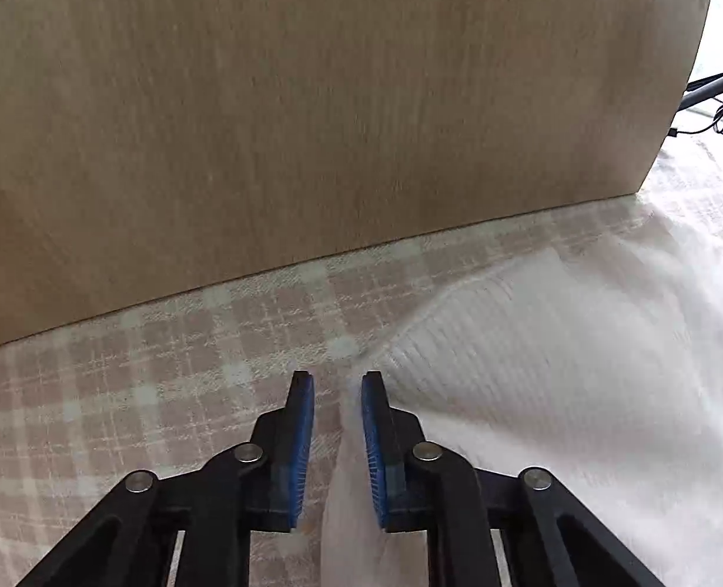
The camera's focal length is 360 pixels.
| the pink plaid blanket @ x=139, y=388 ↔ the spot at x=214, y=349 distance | 1.8 inches |
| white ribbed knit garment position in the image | x=579, y=359 |
